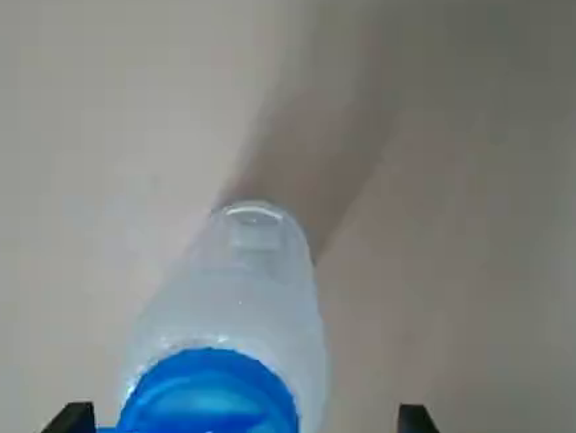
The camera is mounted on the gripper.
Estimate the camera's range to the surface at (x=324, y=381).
~21.6 cm.

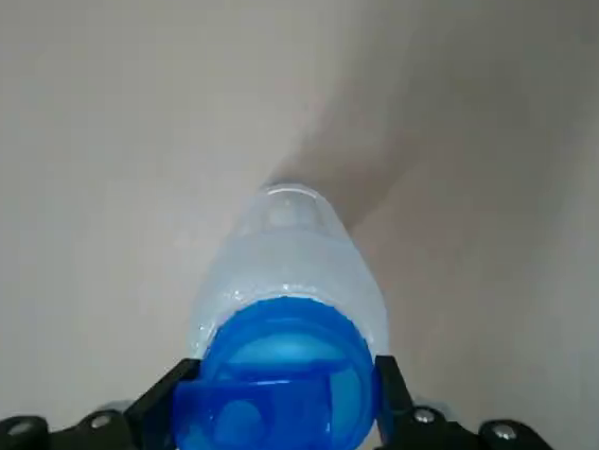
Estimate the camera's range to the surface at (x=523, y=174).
~38.0 cm.

